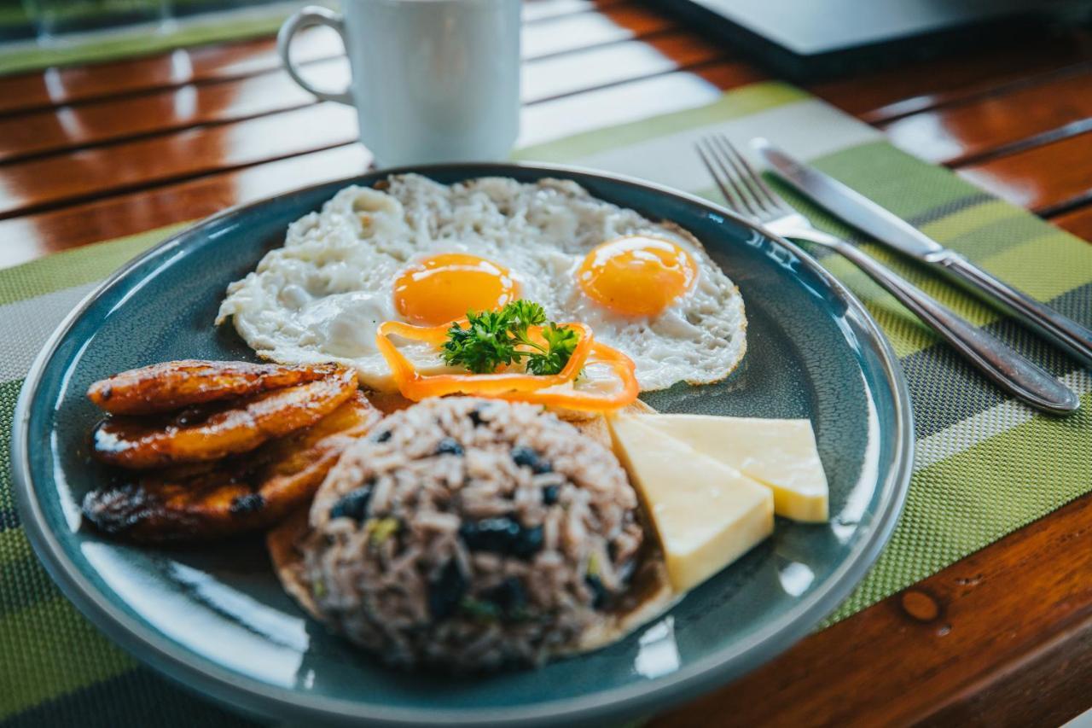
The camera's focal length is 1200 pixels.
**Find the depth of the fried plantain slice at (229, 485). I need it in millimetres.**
313 millimetres

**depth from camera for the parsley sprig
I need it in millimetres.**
363 millimetres

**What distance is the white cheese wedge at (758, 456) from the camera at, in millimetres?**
324 millimetres

